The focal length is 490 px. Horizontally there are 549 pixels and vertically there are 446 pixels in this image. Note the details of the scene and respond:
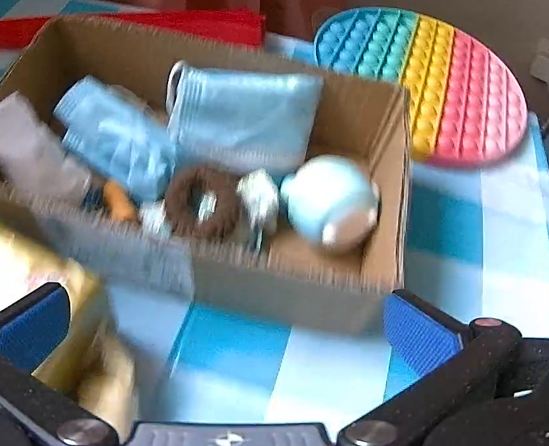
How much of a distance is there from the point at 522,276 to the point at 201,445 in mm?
293

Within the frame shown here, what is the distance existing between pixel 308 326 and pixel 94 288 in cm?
11.1

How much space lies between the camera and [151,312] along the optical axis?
24.8 cm

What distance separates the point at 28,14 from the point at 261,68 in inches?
10.68

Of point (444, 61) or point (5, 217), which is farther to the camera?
point (444, 61)

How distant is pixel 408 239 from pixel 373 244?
0.056 meters

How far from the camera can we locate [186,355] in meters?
0.238

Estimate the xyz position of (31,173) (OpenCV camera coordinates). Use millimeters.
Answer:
(-123, -24, 226)

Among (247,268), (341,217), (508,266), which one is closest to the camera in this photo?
(247,268)

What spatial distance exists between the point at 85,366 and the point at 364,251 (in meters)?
0.157

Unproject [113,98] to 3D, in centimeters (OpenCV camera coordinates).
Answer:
(-9.4, -7.2, 26.8)

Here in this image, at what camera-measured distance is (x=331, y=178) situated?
247 millimetres

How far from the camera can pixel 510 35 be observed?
98.1cm

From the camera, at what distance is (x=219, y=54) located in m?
0.276

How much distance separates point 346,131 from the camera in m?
0.306

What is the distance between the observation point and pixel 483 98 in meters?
0.379

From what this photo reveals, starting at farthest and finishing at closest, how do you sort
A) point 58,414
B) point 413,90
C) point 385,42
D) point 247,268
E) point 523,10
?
point 523,10, point 385,42, point 413,90, point 247,268, point 58,414

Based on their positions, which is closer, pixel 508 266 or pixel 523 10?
pixel 508 266

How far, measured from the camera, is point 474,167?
34.7 centimetres

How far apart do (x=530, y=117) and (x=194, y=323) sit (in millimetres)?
346

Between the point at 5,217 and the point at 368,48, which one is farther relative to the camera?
the point at 368,48

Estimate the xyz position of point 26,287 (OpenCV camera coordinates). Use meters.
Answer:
(-0.100, 0.028, 0.180)

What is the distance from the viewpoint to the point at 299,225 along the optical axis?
25.5 centimetres
